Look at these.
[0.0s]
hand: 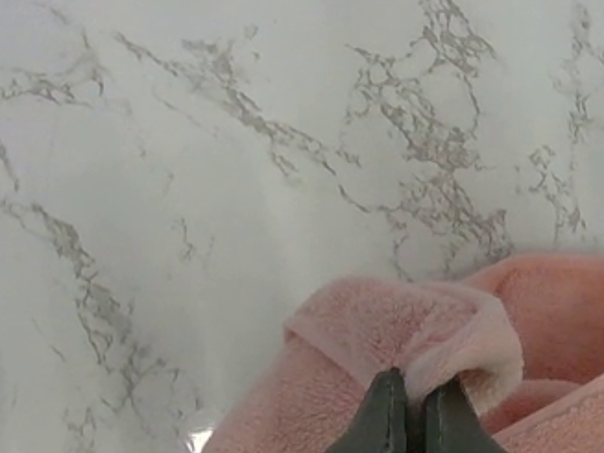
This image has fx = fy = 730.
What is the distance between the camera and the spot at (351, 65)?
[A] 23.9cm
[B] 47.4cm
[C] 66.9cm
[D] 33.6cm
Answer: D
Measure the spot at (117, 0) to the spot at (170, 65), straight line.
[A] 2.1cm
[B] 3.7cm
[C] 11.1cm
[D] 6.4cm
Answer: B
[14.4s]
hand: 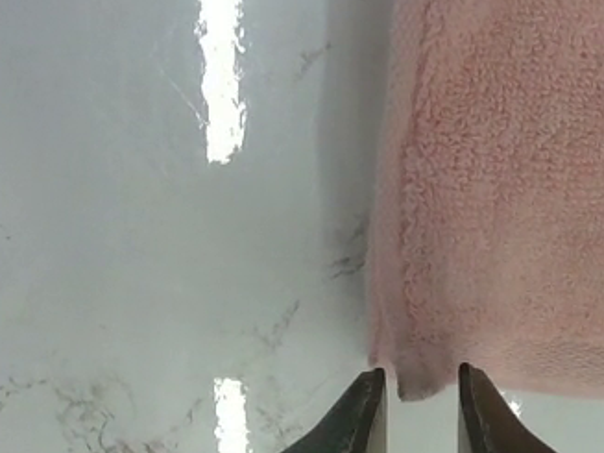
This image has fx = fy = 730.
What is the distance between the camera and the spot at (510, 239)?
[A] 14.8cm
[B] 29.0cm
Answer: A
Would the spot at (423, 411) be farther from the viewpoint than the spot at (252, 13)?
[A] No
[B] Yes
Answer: B
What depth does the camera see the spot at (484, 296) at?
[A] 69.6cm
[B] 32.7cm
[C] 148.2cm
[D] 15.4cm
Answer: D
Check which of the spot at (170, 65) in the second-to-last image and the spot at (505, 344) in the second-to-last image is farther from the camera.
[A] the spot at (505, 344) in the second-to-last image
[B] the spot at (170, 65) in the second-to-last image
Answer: B
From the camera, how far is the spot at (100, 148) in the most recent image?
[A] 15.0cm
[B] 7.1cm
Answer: A
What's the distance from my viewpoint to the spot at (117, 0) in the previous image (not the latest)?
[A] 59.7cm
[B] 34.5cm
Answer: B
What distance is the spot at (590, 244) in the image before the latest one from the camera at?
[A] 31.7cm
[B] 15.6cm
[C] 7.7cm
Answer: A
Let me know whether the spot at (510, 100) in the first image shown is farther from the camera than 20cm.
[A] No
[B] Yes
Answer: B
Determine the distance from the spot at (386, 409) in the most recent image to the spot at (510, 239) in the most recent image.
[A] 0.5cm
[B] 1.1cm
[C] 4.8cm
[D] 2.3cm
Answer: C
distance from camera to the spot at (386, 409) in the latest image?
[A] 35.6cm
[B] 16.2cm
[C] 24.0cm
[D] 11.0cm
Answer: B
